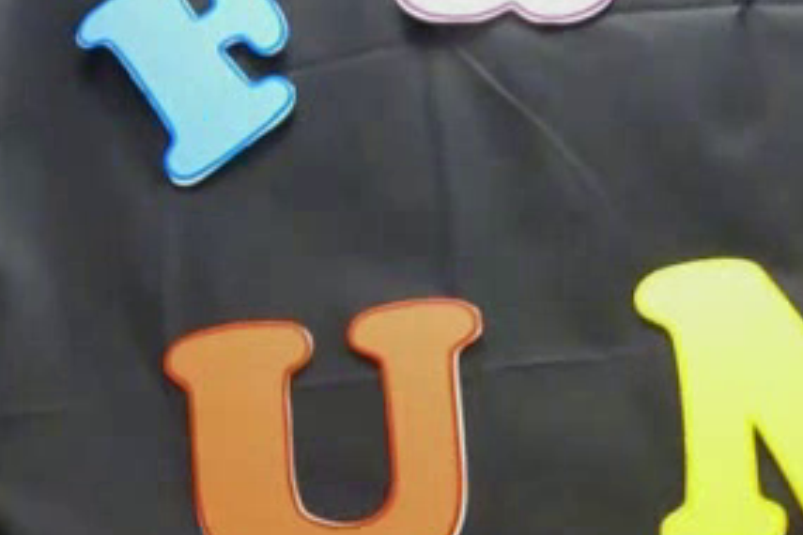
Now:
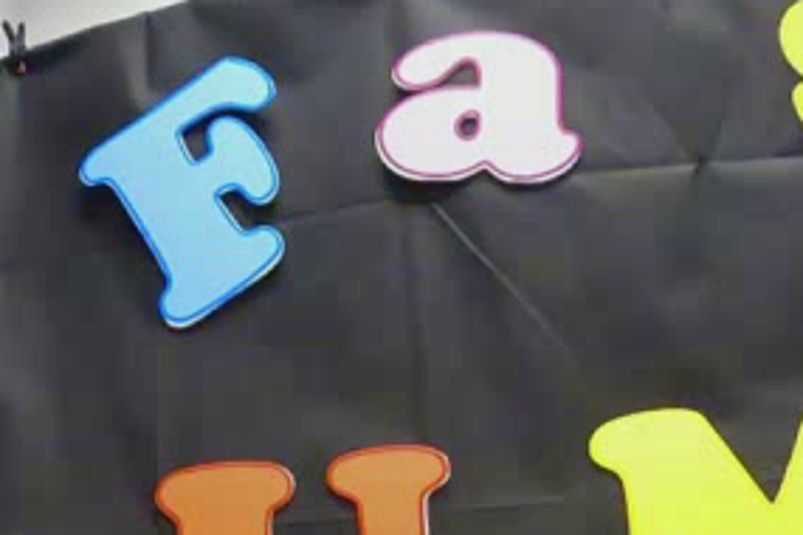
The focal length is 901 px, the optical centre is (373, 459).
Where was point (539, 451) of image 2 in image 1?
[581, 303]
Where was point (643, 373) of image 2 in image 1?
[693, 220]
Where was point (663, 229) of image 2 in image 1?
[708, 72]
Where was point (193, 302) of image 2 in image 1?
[199, 158]
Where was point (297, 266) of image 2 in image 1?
[310, 114]
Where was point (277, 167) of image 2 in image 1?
[285, 16]
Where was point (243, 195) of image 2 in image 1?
[250, 46]
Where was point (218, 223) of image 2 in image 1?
[224, 76]
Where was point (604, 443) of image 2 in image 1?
[651, 295]
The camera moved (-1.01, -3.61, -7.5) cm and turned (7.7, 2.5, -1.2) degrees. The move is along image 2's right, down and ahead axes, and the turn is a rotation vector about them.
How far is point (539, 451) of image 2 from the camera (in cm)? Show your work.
In image 1: (581, 303)
Lens distortion: too large to triangulate
Estimated depth ≈ 89.4 cm
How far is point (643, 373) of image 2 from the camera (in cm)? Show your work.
In image 1: (693, 220)
Lens distortion: too large to triangulate
Estimated depth ≈ 87.5 cm
